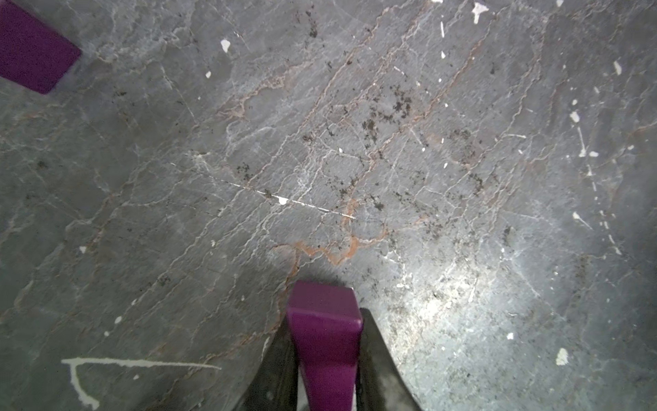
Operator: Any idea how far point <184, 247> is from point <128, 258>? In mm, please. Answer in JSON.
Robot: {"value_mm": 25}
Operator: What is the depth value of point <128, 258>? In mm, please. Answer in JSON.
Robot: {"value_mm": 104}
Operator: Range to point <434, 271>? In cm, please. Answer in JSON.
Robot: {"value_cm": 11.0}
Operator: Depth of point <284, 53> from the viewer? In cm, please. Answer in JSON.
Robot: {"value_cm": 11.3}
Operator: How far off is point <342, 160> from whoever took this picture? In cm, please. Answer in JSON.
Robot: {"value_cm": 11.2}
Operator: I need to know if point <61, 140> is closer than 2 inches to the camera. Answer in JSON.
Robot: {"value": false}
